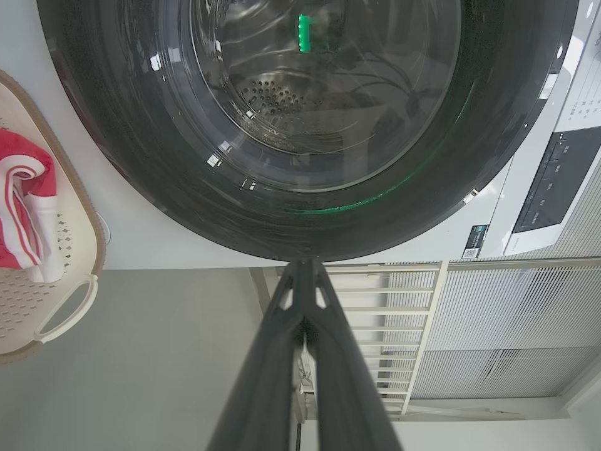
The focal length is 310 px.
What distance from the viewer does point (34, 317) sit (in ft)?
1.200

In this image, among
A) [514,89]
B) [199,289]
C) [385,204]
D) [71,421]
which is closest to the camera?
[514,89]

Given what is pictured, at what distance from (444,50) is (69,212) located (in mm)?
509

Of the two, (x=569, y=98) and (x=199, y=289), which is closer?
(x=569, y=98)

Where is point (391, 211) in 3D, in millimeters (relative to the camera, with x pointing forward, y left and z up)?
(371, -112, 17)

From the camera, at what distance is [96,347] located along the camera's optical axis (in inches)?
23.95

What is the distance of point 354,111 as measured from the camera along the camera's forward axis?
13.80 inches

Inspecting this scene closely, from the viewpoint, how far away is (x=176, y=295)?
0.921 metres

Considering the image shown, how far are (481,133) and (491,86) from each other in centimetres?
4.5

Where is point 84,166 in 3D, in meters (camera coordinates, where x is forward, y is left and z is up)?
(0.406, 0.293, 0.081)

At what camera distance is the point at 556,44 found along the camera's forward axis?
0.237 metres

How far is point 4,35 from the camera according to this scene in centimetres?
30.7

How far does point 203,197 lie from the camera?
1.239 feet

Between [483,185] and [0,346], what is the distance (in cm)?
56.1

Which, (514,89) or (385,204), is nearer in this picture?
(514,89)

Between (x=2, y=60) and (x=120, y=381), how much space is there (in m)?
0.636

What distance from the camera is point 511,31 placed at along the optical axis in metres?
0.243

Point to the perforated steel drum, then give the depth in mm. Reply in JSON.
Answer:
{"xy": [273, 99], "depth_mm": 362}
